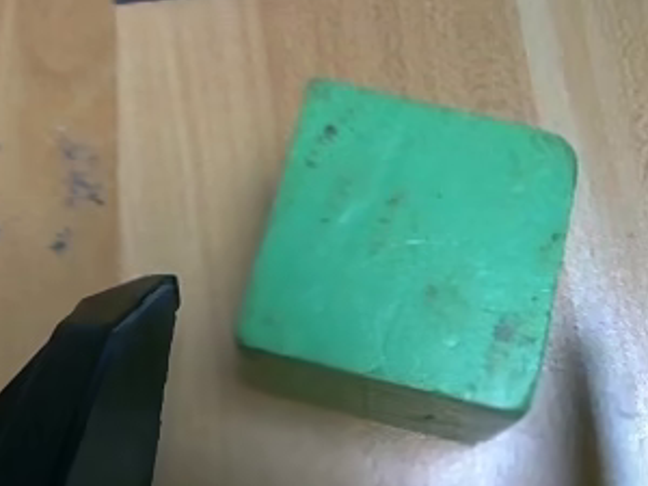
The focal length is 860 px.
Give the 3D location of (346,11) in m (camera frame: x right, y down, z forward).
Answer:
(0.005, -0.047, 0.174)

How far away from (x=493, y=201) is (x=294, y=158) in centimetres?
2.8

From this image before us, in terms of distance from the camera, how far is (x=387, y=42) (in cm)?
17.1

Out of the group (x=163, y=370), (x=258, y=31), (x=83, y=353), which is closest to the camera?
(x=83, y=353)

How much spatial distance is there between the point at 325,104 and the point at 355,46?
52 mm

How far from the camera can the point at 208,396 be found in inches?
5.76

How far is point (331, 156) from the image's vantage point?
119mm

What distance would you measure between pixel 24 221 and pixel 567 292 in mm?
100

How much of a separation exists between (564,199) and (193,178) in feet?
0.24

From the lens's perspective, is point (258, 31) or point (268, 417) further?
point (258, 31)

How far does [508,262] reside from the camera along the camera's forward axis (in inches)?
4.41

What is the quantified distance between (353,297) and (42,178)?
7.9 cm

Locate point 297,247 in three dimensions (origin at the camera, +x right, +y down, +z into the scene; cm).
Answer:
(-0.4, 0.1, 11.5)

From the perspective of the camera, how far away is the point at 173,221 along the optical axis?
0.16 m

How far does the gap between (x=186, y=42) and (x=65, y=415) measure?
0.347 ft

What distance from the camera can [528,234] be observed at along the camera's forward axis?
4.46 inches

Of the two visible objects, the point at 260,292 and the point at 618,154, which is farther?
the point at 618,154

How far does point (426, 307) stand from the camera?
110mm

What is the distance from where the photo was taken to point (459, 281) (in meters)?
0.11

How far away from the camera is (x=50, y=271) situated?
15.6cm

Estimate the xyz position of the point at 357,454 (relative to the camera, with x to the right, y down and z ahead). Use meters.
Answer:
(0.006, 0.035, 0.141)

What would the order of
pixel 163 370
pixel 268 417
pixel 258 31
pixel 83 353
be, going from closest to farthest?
pixel 83 353
pixel 163 370
pixel 268 417
pixel 258 31
